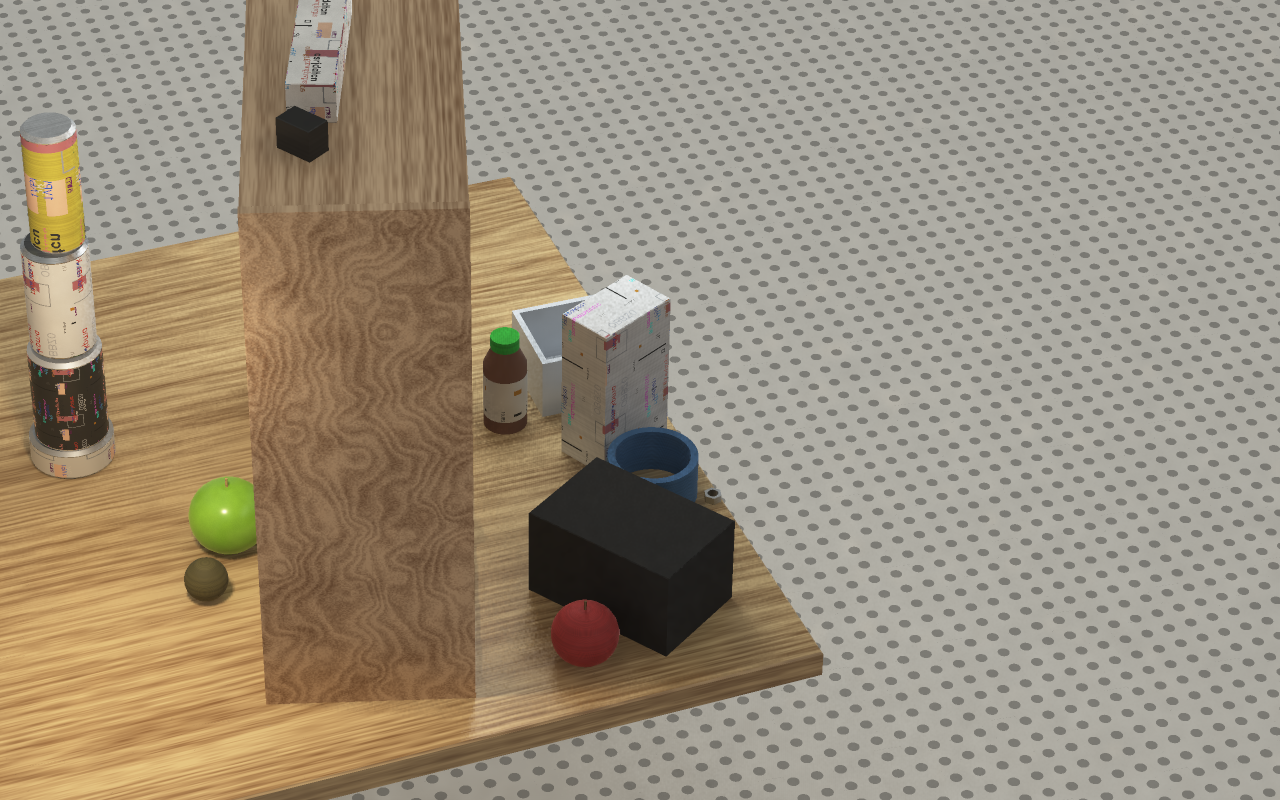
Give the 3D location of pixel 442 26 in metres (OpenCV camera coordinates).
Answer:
(-0.180, -0.341, 3.312)

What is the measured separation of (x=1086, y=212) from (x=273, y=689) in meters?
2.382

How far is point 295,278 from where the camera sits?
10.198ft

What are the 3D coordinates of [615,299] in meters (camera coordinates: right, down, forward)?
(-0.024, -0.100, 3.630)

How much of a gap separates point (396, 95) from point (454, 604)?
476 mm

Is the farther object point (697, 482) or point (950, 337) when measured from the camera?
point (950, 337)

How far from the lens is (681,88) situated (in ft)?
18.796

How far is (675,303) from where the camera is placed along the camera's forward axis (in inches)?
207.24

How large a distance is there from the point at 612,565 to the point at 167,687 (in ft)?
1.425

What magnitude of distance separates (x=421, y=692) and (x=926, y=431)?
1752 millimetres

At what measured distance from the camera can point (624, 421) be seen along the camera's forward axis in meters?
3.667

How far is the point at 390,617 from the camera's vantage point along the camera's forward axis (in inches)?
131.68

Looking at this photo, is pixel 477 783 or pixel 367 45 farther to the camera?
pixel 477 783

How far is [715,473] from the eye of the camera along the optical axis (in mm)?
4948

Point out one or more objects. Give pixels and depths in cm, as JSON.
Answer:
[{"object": "box", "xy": [613, 367], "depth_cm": 360.9}, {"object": "ball", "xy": [206, 579], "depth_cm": 348.7}]

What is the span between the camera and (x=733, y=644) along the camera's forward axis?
11.415 feet

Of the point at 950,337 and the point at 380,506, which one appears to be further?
the point at 950,337

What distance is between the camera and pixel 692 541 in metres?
3.449
